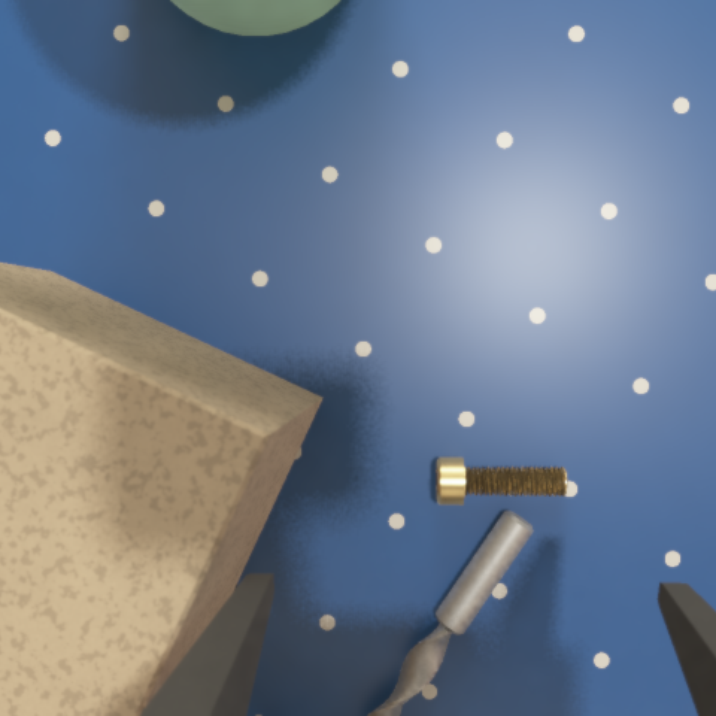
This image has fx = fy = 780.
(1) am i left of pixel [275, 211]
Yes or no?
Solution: no
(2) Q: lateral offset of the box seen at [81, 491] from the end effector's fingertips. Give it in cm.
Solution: left by 6.6 centimetres
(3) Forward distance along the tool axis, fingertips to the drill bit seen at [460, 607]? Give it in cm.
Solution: roughly 4.9 centimetres
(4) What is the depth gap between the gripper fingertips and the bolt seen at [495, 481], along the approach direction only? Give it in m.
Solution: roughly 0.058 metres
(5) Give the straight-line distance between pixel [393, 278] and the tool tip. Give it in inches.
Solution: roughly 3.6 inches
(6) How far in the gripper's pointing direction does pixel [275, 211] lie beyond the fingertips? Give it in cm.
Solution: roughly 8.6 centimetres
